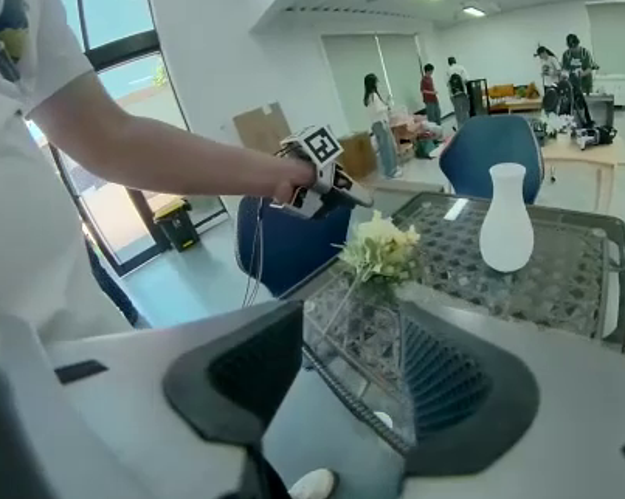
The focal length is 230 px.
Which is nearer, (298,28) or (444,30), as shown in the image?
(298,28)

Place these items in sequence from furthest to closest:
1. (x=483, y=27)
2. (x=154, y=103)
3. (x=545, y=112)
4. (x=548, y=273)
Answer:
(x=483, y=27) > (x=154, y=103) > (x=545, y=112) > (x=548, y=273)

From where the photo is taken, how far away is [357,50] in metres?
3.255

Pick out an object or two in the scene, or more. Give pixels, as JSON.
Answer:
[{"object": "desk", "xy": [569, 267]}, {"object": "window", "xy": [112, 34]}]

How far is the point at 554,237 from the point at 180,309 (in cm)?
249.5

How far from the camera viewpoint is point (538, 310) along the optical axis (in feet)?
0.966

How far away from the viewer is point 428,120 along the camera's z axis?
4.368 m

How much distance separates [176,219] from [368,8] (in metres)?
4.724

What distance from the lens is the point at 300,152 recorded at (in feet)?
1.233

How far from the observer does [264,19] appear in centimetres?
207.1

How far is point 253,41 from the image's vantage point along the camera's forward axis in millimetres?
2430

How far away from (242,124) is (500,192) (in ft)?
10.012

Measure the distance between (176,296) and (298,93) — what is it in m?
3.105

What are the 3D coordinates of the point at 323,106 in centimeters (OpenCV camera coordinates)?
(11.8, -228.8, 330.6)

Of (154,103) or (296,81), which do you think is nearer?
(154,103)

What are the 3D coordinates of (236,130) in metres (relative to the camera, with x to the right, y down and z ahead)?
(-1.045, -1.499, 2.786)

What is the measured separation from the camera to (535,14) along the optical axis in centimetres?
192.1

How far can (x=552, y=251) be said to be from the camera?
34.8 centimetres
